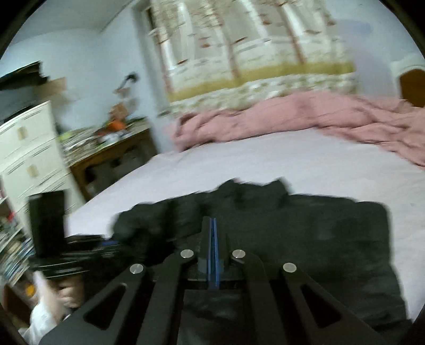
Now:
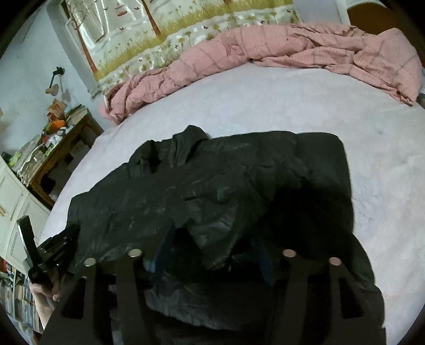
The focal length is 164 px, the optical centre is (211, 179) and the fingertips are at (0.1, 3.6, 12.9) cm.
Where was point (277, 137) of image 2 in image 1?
[347, 203]
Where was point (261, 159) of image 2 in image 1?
[341, 218]
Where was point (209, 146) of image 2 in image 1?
[298, 200]
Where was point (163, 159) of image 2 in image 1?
[249, 199]
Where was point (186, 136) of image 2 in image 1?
[276, 187]
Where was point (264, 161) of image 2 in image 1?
[343, 219]
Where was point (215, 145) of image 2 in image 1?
[302, 200]
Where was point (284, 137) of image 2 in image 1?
[351, 203]
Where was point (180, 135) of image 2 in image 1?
[271, 184]
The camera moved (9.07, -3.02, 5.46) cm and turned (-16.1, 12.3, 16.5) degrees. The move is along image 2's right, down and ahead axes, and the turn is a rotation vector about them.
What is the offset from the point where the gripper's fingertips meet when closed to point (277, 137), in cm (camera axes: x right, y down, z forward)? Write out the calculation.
Match in image 1: (347, 203)
Lens distortion: too large to triangulate
Depth ≈ 19.0 cm
Right of the camera ≈ 8.3 cm
Down from the camera ≈ -5.2 cm
From the fingertips = (right, down, depth) - fingertips = (8.3, -5.2, 19.0) - (0.1, 3.6, 12.9) = (8.2, -8.8, 6.1) cm
If I closed now, would that point be between the fingertips? no
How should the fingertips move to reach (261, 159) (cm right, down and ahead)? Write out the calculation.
Match in image 1: (341, 218)
Lens distortion: too large to triangulate
Depth ≈ 17.6 cm
Right of the camera ≈ 5.6 cm
Down from the camera ≈ -2.1 cm
From the fingertips = (right, down, depth) - fingertips = (5.6, -2.1, 17.6) - (0.1, 3.6, 12.9) = (5.5, -5.7, 4.7) cm
If I closed now, would that point be between the fingertips? no
